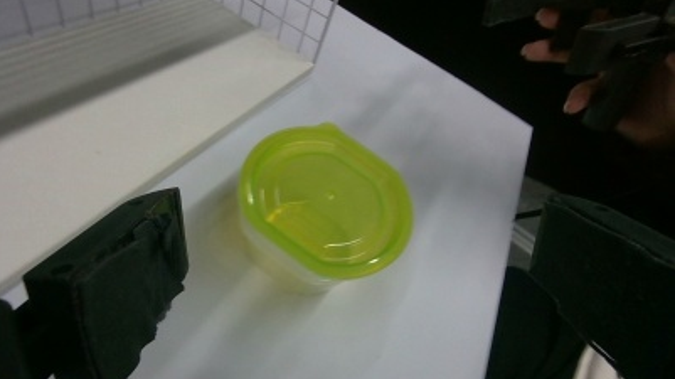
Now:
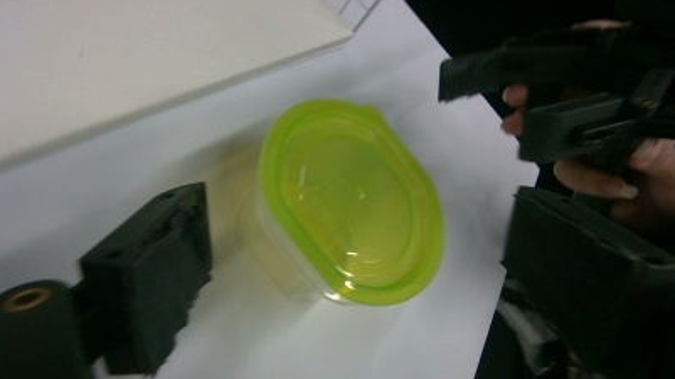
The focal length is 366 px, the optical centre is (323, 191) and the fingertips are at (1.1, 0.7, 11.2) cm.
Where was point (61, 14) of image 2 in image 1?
[78, 127]
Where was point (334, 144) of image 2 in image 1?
[299, 162]
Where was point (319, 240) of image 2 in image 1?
[300, 241]
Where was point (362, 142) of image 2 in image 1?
[324, 153]
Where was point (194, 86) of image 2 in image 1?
[186, 150]
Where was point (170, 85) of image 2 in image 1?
[167, 154]
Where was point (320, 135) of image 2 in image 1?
[287, 159]
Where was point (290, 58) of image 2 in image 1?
[262, 102]
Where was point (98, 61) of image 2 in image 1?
[111, 153]
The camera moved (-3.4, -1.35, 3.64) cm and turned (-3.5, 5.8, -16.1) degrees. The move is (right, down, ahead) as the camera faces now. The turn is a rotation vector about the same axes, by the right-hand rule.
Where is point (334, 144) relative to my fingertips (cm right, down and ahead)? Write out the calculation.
In image 1: (299, 162)
Lens distortion: small
Without the rotation = (299, 162) rotated by (3.5, -5.8, 16.1) degrees = (274, 128)
Shift in x = 274 - 334 = -60 px
Pixels from centre = 274 - 323 = -49 px
Depth = (focal length · move right - pixels from centre · move ahead) / shift = (366 · (-3.4) - (-49) · 3.64) / (-60) = (-1244.4 - (-178.36)) / (-60) = -1066.04 / (-60) = 17.8 cm
Right of the camera = (x - centre x) · depth / focal length = (334 - 323) · 17.8 / 366 = 0.5 cm
Down from the camera = (y - centre y) · depth / focal length = (144 - 191) · 17.8 / 366 = -2.3 cm
Offset = (right, down, depth) - fingertips = (0.5, -2.3, 17.8) - (1.1, 0.7, 11.2) = (-0.6, -3.0, 6.6) cm
Would closing now pinch that exact spot? no
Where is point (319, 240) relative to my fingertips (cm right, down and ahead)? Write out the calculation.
In image 1: (300, 241)
Lens distortion: small
Without the rotation = (300, 241) rotated by (3.5, -5.8, 16.1) degrees = (253, 206)
Shift in x = 253 - 319 = -66 px
Pixels from centre = 253 - 323 = -70 px
Depth = (focal length · move right - pixels from centre · move ahead) / shift = (366 · (-3.4) - (-70) · 3.64) / (-66) = (-1244.4 - (-254.8)) / (-66) = -989.6 / (-66) = 15.0 cm
Right of the camera = (x - centre x) · depth / focal length = (319 - 323) · 15.0 / 366 = -0.2 cm
Down from the camera = (y - centre y) · depth / focal length = (240 - 191) · 15.0 / 366 = 2.0 cm
Offset = (right, down, depth) - fingertips = (-0.2, 2.0, 15.0) - (1.1, 0.7, 11.2) = (-1.3, 1.3, 3.8) cm
Would closing now pinch that exact spot? no
